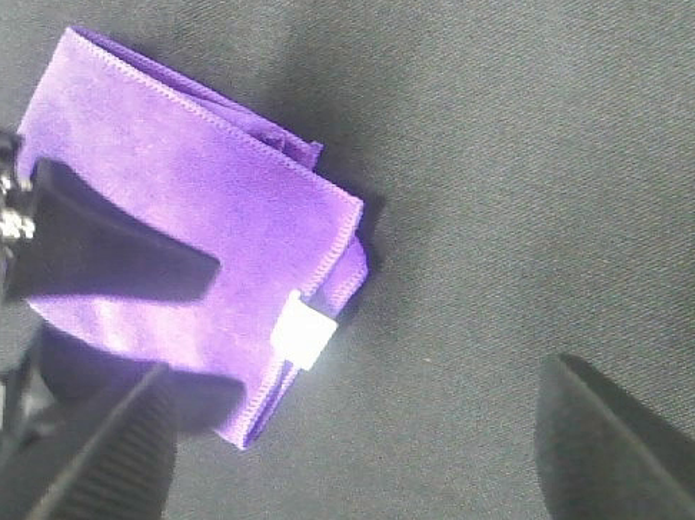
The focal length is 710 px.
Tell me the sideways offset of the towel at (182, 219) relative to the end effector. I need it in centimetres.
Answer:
Roughly 8 centimetres to the left for the towel at (182, 219).
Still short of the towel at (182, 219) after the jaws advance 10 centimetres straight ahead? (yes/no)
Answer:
Yes.
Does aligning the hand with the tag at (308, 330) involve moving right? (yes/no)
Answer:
No.
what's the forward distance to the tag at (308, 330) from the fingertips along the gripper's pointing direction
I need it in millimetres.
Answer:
Still 192 millimetres.
